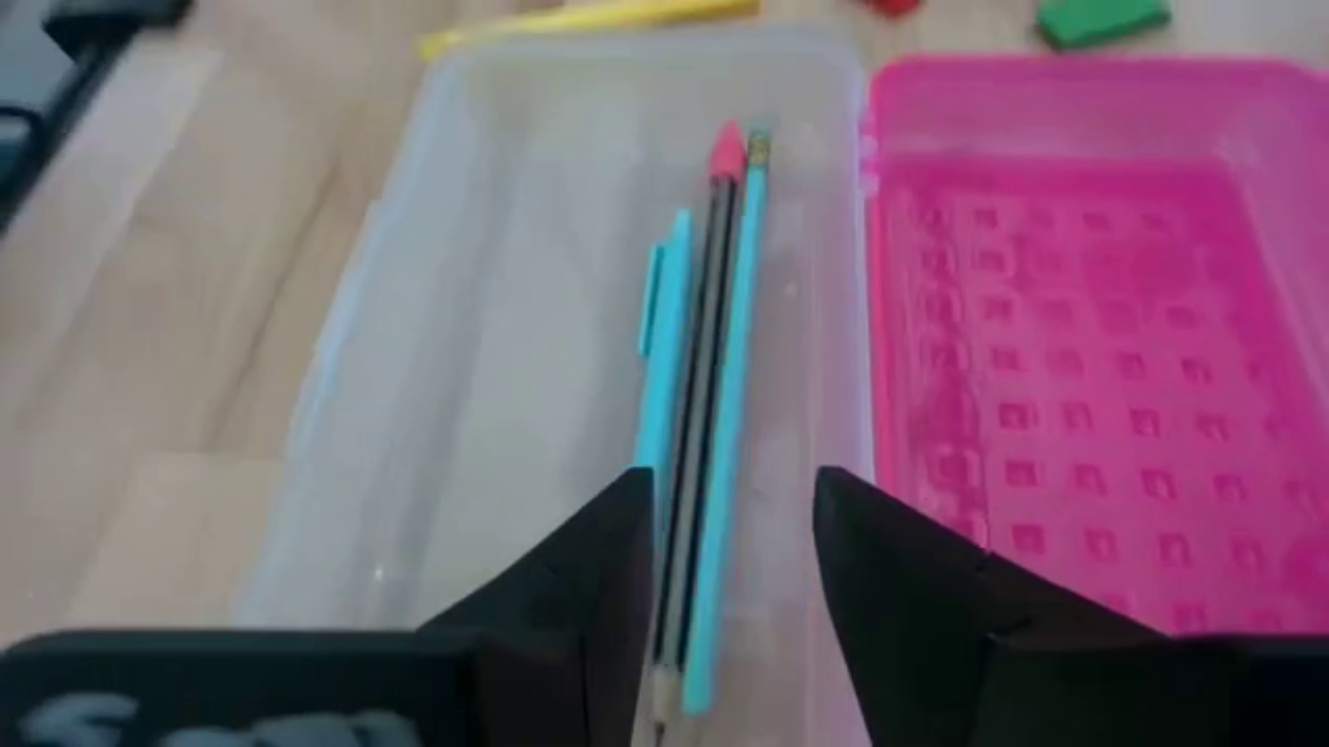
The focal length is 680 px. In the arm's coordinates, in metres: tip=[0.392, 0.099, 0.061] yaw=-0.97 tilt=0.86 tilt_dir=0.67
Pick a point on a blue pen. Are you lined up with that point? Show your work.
Blue pen: pixel (721, 480)
Going straight down, the gripper lands at: (732, 577)
Error right in the picture ≈ -0.001 m
Error up in the picture ≈ 0.023 m
Picture right, in the arm's axes = (cos(yaw), sin(yaw)) = (cos(-0.97), sin(-0.97)) = (0.565, -0.825)
Picture up, in the arm's axes = (-sin(yaw), cos(yaw)) = (0.825, 0.565)
Move = error right × picture right + error up × picture up = -0.001 × (0.565, -0.825) + 0.023 × (0.825, 0.565) = (0.018, 0.014) m
New position = tip + move = (0.392, 0.099) + (0.018, 0.014) = (0.410, 0.113) m
Distance to move = √(0.018² + 0.014²) = 0.023 m
Lined up (within 0.02 m)? 0.023 ≥ 0.02, so no
